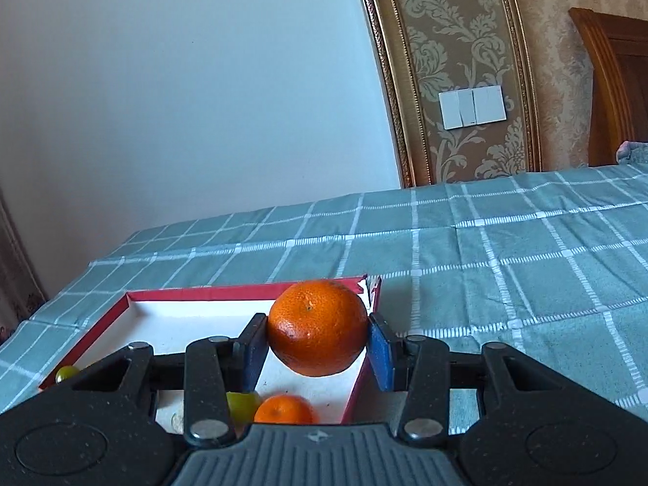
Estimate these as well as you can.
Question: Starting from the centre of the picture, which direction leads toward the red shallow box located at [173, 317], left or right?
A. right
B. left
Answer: B

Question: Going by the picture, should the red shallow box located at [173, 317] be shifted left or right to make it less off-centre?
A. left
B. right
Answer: B

